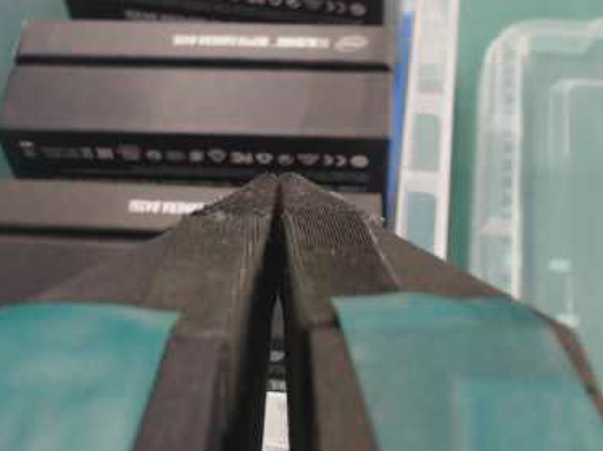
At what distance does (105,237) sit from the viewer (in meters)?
0.346

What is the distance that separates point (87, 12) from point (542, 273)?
0.757 ft

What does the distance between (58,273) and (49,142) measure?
0.199 feet

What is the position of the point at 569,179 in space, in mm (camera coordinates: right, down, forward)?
(126, -22, 486)

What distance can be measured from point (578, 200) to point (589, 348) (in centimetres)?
7.7

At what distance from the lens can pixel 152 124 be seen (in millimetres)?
368

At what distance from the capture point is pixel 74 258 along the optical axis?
0.339 m

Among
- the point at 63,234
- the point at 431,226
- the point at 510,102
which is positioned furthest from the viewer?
the point at 510,102

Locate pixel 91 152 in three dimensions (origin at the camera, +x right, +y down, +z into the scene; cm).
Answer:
(-7.8, -2.7, 37.7)

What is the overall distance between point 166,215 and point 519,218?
193 millimetres

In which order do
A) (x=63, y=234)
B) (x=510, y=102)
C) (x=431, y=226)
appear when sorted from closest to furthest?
(x=431, y=226) → (x=63, y=234) → (x=510, y=102)

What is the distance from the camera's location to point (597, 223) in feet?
1.545

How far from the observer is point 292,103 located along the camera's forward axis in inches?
14.63

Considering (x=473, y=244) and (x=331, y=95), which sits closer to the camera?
(x=331, y=95)

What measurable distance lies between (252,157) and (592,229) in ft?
0.585

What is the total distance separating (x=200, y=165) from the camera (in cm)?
37.9

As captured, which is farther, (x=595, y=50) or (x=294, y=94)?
(x=595, y=50)

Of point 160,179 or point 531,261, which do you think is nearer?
point 160,179

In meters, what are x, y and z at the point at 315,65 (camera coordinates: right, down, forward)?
(0.005, -0.061, 0.385)

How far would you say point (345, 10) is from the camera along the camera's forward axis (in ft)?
1.361

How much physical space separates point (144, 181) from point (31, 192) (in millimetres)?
49

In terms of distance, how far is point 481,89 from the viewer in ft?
1.700

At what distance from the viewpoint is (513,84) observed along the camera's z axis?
0.514 meters
